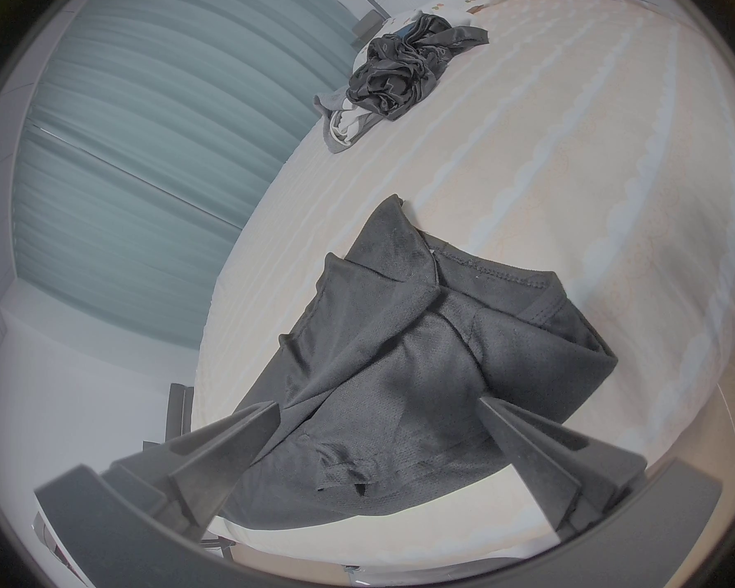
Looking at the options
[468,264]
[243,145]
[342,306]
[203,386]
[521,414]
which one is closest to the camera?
[521,414]

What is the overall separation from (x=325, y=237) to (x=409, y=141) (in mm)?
175

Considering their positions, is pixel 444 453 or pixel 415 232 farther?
pixel 415 232

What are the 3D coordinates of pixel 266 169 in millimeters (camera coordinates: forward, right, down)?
(1292, -712, -875)

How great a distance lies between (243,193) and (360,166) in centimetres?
145.3

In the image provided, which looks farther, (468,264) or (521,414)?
(468,264)

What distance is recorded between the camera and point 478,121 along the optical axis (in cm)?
17.1

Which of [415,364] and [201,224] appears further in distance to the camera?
[201,224]

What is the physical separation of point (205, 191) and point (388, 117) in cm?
155.7

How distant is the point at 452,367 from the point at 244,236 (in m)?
1.187

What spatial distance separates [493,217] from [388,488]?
7.57 inches

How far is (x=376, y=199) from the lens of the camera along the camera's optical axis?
0.244 meters

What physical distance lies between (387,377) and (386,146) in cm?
31.2

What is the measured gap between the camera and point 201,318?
1842 millimetres

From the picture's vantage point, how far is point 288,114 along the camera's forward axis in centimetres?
110.4

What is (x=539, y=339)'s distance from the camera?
0.271ft

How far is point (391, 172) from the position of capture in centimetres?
24.4

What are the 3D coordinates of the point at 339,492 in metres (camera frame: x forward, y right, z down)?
(0.122, -0.022, 0.148)

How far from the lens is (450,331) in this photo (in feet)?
0.393

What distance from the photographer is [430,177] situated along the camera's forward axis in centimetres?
19.2

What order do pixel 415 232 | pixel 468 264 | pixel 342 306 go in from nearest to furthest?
pixel 468 264
pixel 415 232
pixel 342 306

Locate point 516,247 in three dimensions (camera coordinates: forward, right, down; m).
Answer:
(0.115, 0.093, -0.030)

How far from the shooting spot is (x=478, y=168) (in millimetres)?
154
